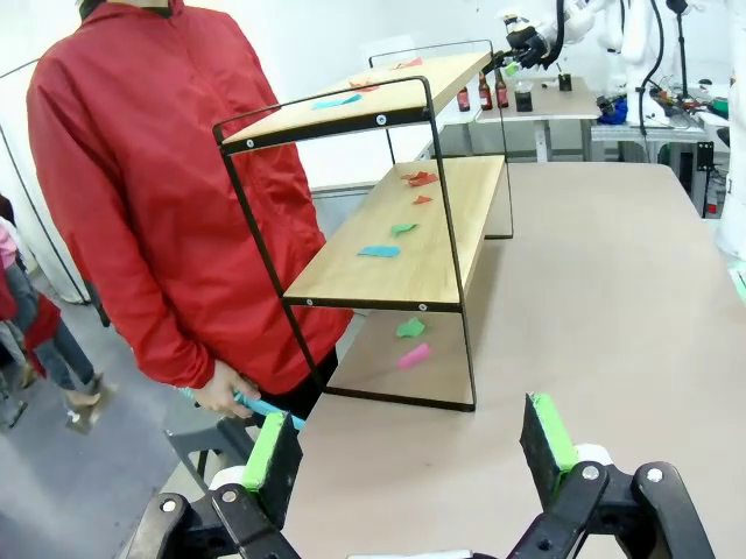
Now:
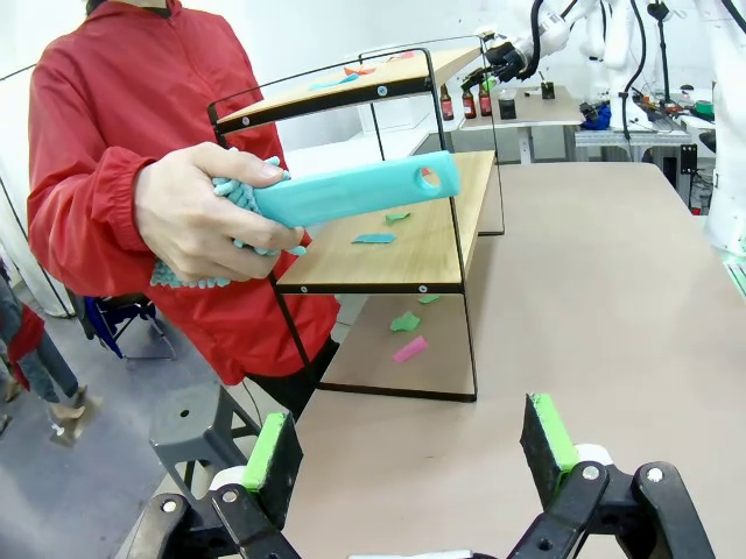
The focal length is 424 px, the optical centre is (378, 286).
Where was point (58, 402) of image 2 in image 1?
[74, 389]
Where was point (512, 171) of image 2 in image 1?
[524, 172]
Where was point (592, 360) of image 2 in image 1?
[591, 373]
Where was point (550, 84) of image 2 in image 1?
[567, 76]
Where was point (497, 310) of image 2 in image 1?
[501, 318]
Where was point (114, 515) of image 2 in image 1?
[128, 501]
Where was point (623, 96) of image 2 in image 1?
[640, 91]
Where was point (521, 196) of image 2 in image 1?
[532, 197]
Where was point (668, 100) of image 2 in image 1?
[686, 95]
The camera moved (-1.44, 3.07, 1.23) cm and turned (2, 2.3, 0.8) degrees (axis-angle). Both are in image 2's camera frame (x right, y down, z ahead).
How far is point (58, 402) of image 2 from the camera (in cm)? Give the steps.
Match in image 1: (74, 389)
Lens distortion: too large to triangulate
Estimated depth ≈ 183.6 cm
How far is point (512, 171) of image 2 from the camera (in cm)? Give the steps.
Match in image 1: (524, 172)
Lens distortion: too large to triangulate
Estimated depth ≈ 101.2 cm
